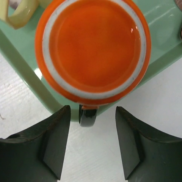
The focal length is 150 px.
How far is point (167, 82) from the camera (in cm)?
20.5
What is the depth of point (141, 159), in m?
0.067
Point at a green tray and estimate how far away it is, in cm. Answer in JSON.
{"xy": [16, 56], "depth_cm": 17.1}
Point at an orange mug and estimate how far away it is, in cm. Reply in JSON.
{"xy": [92, 45], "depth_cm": 10.7}
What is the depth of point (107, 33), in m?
0.108
